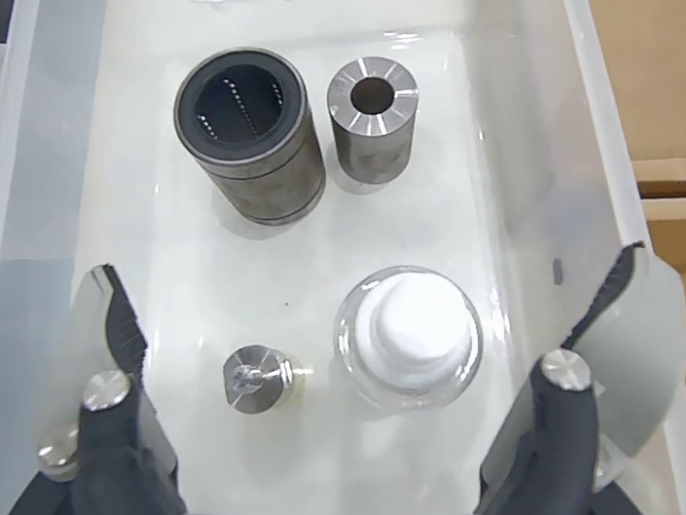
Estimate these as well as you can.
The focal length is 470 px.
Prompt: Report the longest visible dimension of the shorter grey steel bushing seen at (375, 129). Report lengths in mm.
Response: approx. 59mm

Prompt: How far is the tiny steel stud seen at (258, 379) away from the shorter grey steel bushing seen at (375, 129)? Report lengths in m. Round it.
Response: approx. 0.11m

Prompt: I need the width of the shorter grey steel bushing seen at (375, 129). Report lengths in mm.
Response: approx. 34mm

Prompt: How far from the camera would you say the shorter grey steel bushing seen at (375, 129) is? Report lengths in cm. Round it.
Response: approx. 19cm

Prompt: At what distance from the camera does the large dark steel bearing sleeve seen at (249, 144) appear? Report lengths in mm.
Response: approx. 169mm

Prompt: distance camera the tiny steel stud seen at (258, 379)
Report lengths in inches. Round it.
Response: approx. 7in

